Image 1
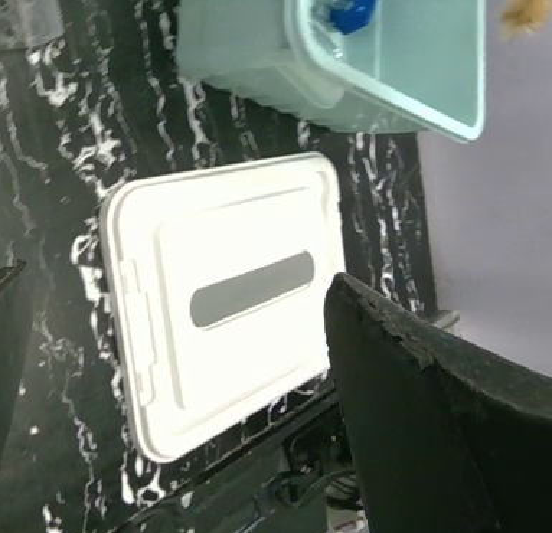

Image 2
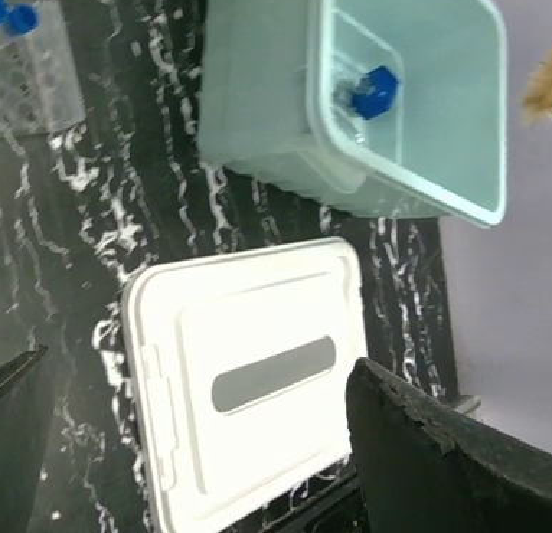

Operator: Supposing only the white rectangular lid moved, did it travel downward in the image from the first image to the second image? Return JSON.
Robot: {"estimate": "yes"}
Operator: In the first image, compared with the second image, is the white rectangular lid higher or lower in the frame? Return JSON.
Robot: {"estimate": "higher"}
